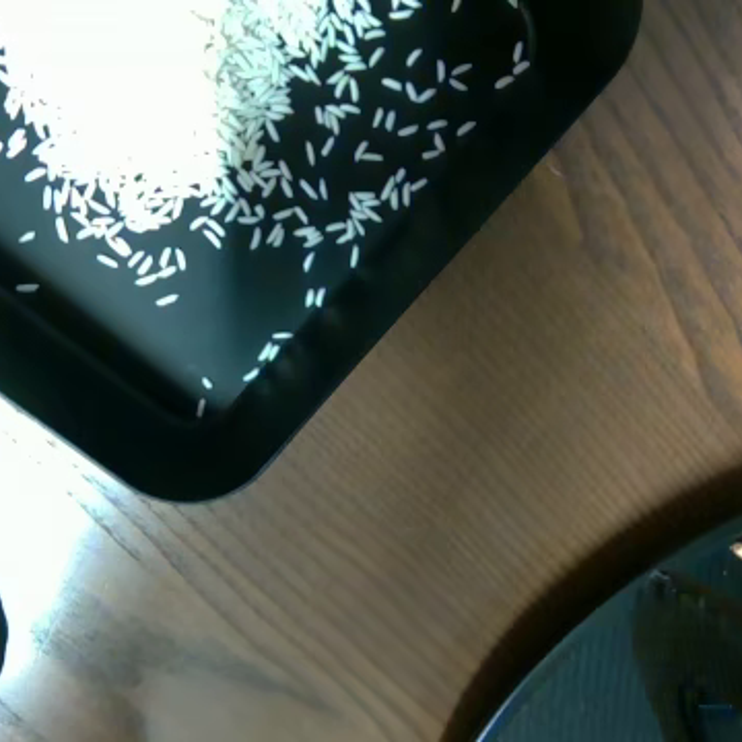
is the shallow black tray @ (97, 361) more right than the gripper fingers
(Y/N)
N
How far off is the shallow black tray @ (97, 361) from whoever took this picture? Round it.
roughly 20 cm
